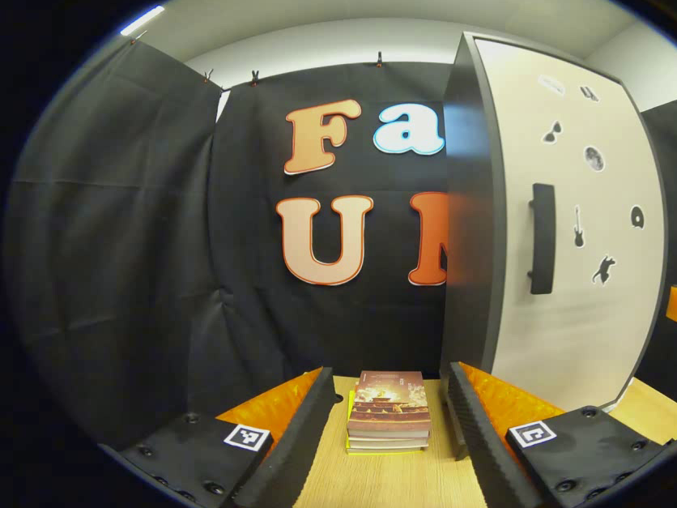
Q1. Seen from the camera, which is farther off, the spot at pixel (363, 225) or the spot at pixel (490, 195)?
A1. The spot at pixel (363, 225)

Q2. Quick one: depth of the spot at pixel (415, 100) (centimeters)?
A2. Approximately 76.7 cm

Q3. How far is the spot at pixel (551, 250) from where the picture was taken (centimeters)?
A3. Approximately 22.1 cm

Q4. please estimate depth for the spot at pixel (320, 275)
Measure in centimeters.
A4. Approximately 84.9 cm

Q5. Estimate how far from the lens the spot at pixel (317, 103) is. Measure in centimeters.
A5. Approximately 82.7 cm

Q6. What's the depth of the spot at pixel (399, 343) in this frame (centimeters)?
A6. Approximately 80.2 cm

